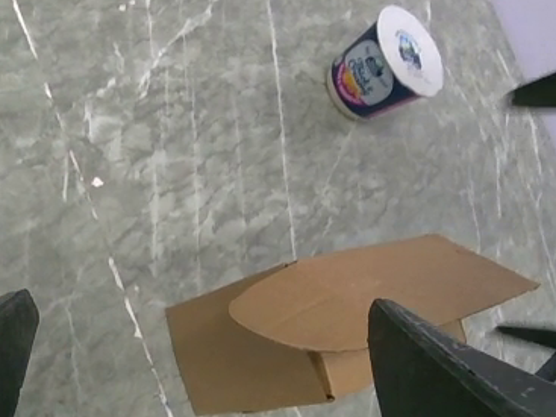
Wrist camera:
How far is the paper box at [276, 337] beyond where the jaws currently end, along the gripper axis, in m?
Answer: Roughly 0.027 m.
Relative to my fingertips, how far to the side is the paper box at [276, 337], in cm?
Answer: It's 2.5 cm right.
